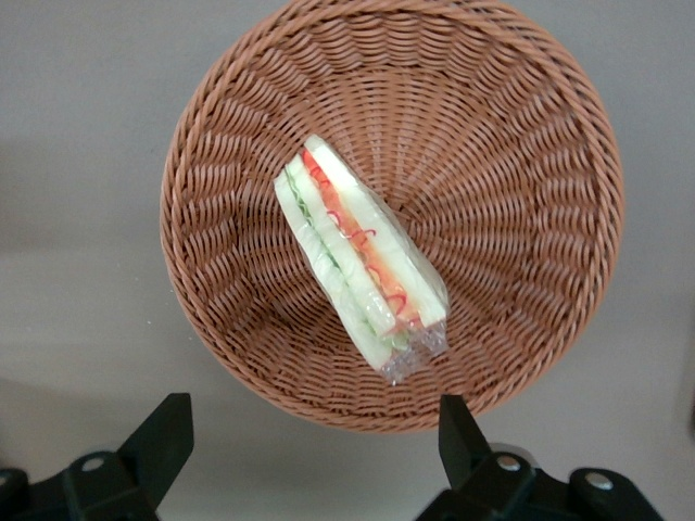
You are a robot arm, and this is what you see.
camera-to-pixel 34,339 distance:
35.8 cm
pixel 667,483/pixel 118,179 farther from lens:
pixel 667,483
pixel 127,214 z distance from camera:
32.5 cm
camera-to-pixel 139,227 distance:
32.8 cm
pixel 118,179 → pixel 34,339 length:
16.5 cm
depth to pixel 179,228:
27.1 cm
